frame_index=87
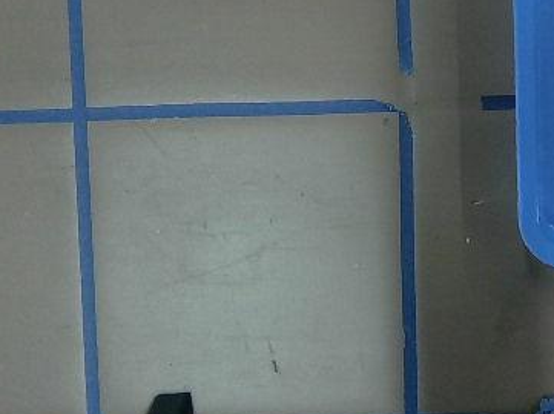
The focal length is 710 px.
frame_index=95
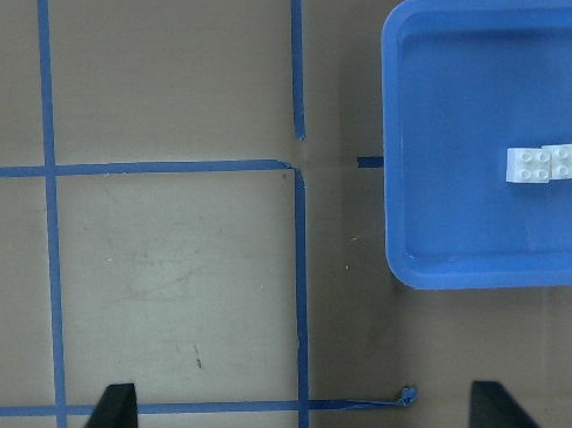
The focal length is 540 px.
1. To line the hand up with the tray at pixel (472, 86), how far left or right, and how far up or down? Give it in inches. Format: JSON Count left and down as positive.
{"left_in": -7.2, "down_in": -4.7}
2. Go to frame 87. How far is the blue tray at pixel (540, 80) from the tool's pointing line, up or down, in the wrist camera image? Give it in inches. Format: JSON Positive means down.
{"down_in": -2.5}
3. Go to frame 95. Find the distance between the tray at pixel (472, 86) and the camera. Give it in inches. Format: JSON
{"value_in": 20.5}
